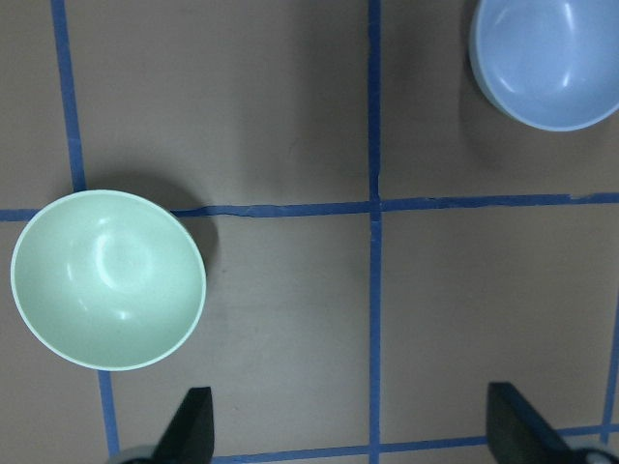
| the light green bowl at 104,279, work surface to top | 0.053 metres |
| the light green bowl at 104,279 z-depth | 0.369 metres |
